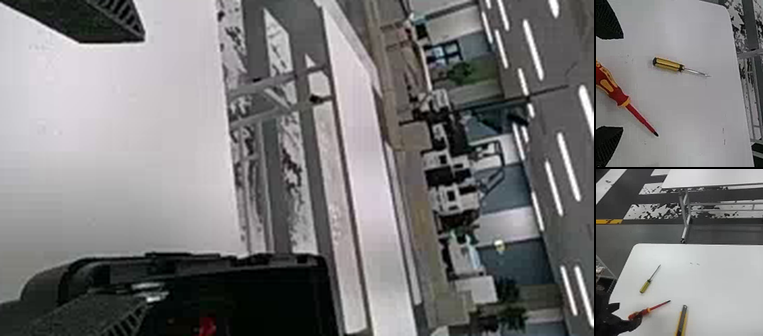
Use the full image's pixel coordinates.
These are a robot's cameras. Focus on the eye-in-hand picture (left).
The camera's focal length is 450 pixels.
depth of the black toolbox at (279, 334)
Roughly is fine. Write numbers in words.
Two feet
Which is further off, the spot at pixel (304, 223) or the spot at pixel (435, 260)?
The spot at pixel (435, 260)
I'd like the distance from the camera to the spot at pixel (384, 85). Roughly is fine. Write numbers in words.
Twenty-one feet
From this vantage point, how far off is the spot at pixel (578, 123)? Roughly is fine. Write numbers in words.
Twenty feet
Where along the depth axis is the spot at pixel (485, 156), counting from the camera? Roughly is fine. Write numbers in words.
Thirty-two feet
Depth of the spot at pixel (588, 177) from the viewer? Roughly is fine. Write numbers in words.
Twenty-one feet
Check: the spot at pixel (592, 29) nearer than 30 feet to camera? True or false?
True
